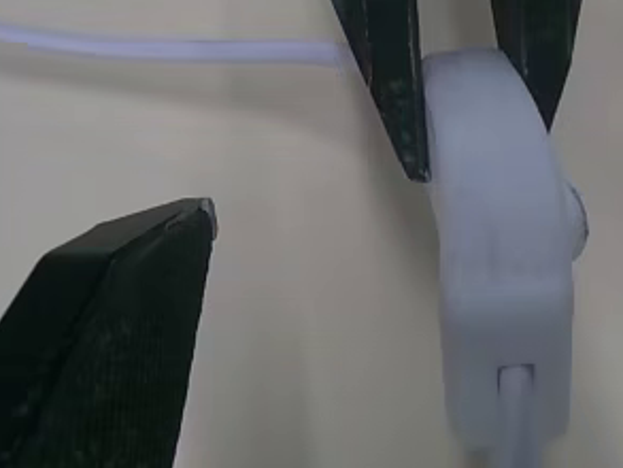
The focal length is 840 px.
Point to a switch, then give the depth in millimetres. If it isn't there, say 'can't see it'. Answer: (x=498, y=254), 82 mm
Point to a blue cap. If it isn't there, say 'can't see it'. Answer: can't see it
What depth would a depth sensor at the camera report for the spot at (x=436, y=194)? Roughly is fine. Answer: approximately 95 mm
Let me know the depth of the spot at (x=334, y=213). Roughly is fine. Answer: approximately 186 mm
